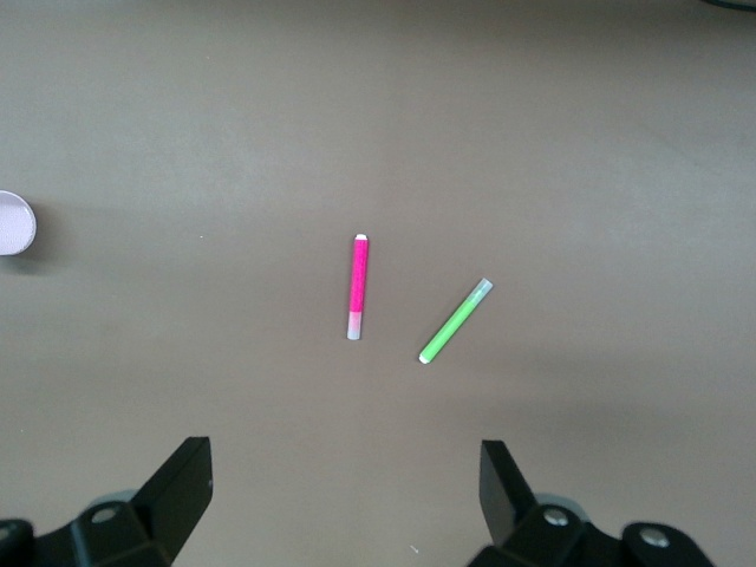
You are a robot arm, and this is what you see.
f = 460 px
Is it at most 20 centimeters in a straight line from the gripper's fingertips to the green pen seen at 468,306?

no

As seen in this image, should the gripper go down or up to get clear of the slim magenta pink marker pen seen at 360,241?

down

Would the gripper's fingertips be short of the slim magenta pink marker pen seen at 360,241 after a 70 centimeters push forward?

no

